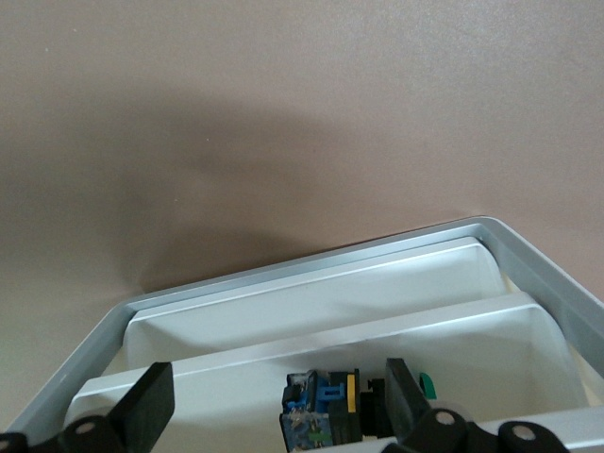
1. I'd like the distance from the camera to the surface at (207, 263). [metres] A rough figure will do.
It's roughly 0.27m from the lens.
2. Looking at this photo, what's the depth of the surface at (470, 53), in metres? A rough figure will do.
It's roughly 0.20m from the lens.
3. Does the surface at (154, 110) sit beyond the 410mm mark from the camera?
no
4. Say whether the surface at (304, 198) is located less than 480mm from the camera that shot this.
yes
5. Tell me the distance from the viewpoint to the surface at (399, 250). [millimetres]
It's 245mm away.
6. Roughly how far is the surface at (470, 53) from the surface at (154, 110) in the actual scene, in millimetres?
It's about 191mm.
